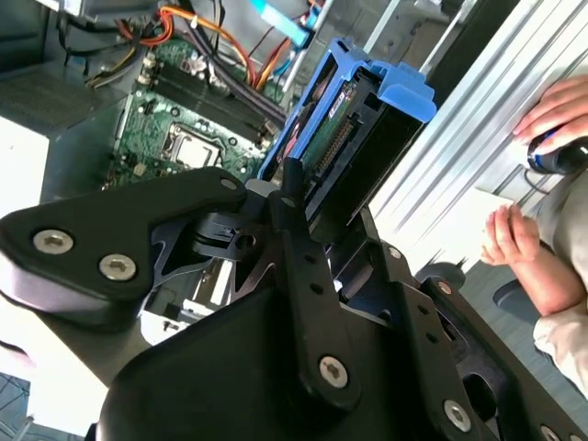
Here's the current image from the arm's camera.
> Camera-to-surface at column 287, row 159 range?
14.9 centimeters.
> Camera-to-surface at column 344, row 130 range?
12.7 centimeters.
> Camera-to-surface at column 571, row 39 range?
38.1 centimeters.
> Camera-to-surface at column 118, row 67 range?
39.2 centimeters.
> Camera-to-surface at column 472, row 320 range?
10.5 centimeters.
